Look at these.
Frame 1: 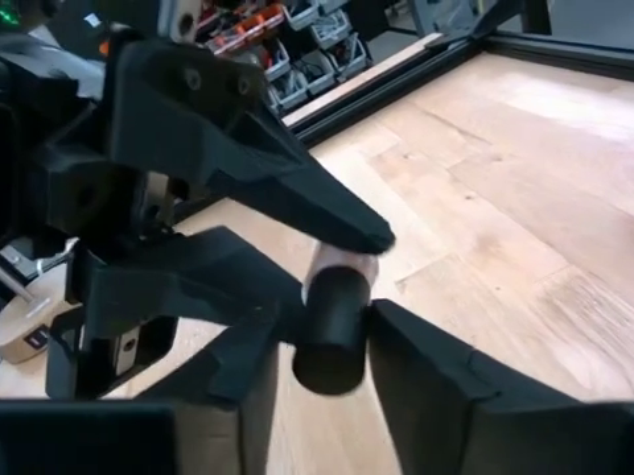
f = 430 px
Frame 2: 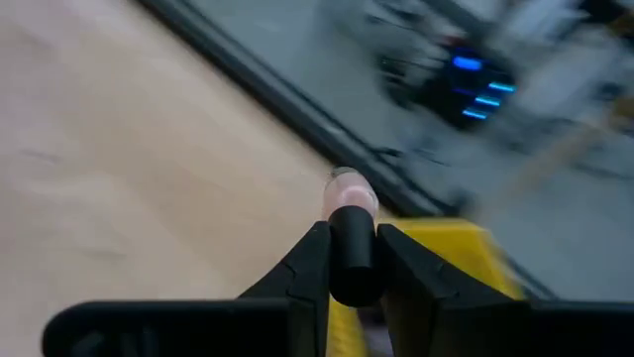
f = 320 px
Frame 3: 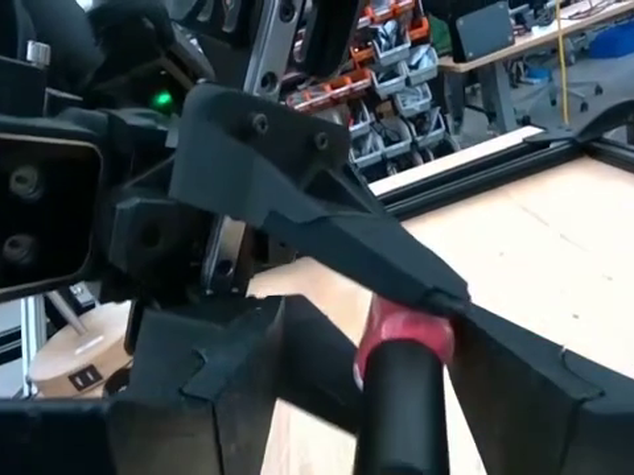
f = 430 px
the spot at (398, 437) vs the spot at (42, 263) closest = the spot at (398, 437)
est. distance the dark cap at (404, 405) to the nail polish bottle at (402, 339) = 1.5 cm
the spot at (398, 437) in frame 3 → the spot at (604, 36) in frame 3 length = 448.6 cm
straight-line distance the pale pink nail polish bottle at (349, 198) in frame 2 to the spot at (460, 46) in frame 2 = 180.0 cm
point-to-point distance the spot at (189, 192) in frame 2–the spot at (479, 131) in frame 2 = 178.0 cm
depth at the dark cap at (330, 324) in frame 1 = 9.3 cm
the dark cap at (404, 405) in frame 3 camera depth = 7.6 cm
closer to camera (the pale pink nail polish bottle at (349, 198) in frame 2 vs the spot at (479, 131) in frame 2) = the pale pink nail polish bottle at (349, 198) in frame 2
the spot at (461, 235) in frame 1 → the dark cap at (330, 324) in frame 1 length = 25.4 cm
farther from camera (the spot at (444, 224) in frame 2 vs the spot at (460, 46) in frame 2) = the spot at (460, 46) in frame 2
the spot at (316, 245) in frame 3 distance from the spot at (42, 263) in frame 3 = 7.7 cm
